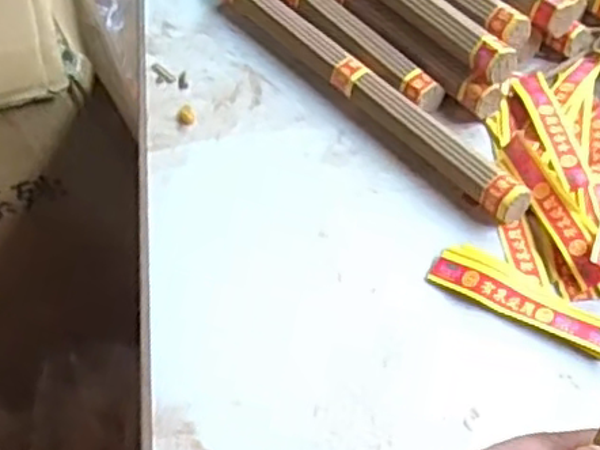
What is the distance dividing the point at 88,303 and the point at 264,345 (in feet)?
1.42

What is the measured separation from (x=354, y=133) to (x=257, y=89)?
88 millimetres

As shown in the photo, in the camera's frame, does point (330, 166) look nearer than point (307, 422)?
No

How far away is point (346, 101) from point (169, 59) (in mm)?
147

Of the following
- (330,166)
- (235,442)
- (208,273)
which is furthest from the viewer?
(330,166)

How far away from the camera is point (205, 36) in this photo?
2.161 ft

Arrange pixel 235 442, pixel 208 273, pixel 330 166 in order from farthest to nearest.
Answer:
pixel 330 166, pixel 208 273, pixel 235 442

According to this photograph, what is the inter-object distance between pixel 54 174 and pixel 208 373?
369 millimetres

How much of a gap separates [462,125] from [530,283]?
138 millimetres

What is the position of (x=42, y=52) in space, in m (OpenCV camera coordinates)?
(-0.206, -0.139, 0.724)

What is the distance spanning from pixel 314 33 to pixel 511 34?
0.15 metres

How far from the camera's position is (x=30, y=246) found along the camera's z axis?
812 mm

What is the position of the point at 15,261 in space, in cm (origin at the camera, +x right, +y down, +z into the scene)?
(-26.3, 3.7, 81.8)

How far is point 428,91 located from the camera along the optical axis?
0.56 meters

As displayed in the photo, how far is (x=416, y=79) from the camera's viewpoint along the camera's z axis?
0.56m

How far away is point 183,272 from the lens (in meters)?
0.51

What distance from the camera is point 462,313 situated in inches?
18.44

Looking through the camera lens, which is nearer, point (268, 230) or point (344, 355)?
point (344, 355)

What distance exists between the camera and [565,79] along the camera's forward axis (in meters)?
0.56

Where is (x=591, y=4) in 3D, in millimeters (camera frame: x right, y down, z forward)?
(221, -167, 599)

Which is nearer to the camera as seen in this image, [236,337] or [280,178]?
[236,337]

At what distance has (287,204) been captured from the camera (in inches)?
21.10

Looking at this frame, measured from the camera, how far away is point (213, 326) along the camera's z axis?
1.580 ft
